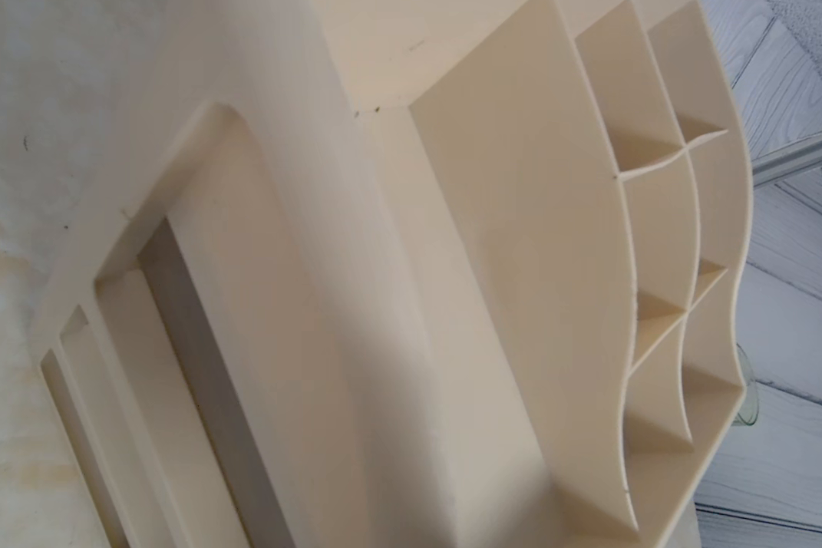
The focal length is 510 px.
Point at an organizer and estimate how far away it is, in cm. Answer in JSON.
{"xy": [384, 331], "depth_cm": 7.5}
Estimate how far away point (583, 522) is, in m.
0.161
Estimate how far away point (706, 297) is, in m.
0.201
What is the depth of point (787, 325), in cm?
69.1
